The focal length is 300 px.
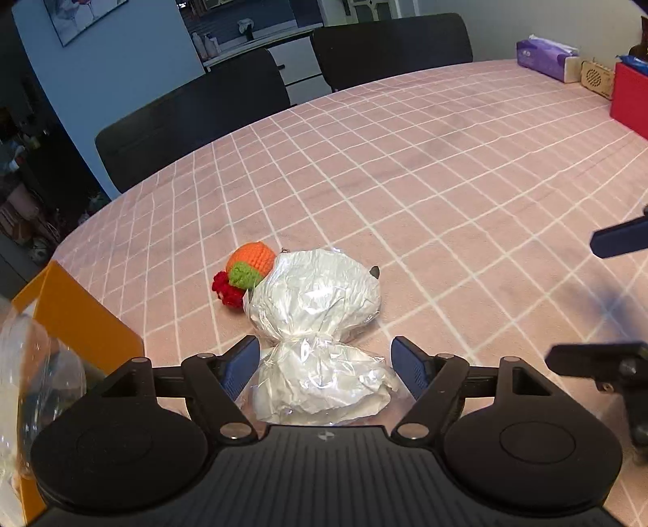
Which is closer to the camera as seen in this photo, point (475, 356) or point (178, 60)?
point (475, 356)

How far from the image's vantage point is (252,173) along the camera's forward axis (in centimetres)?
36.7

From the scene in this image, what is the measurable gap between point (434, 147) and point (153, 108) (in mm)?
521

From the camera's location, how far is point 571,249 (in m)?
0.193

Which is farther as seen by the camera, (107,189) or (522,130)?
(107,189)

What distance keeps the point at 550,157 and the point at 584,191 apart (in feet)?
0.228

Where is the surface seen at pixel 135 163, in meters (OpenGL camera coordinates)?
(-0.388, 0.216, -0.487)

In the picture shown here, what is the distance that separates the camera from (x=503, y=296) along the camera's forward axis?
7.39 inches

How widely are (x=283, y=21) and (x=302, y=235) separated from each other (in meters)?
2.387

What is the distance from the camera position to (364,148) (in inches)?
13.61

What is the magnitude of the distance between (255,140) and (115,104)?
4.995 feet

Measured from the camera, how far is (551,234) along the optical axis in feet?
0.683

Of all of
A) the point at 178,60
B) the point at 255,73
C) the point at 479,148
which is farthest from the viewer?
the point at 178,60

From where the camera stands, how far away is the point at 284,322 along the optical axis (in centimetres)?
15.8

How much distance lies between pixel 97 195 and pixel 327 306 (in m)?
3.541

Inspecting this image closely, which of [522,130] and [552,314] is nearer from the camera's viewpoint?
[552,314]

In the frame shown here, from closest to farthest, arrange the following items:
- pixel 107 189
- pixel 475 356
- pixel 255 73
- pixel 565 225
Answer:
pixel 475 356 < pixel 565 225 < pixel 255 73 < pixel 107 189

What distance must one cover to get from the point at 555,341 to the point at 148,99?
1.915 metres

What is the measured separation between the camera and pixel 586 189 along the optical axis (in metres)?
0.233

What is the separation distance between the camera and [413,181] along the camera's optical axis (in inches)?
11.32

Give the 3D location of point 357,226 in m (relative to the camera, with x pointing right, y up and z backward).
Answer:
(0.024, 0.041, -0.263)

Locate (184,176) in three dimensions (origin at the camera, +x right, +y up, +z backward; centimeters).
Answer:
(-22.6, 14.9, -41.8)

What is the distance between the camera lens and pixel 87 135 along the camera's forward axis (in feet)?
3.986
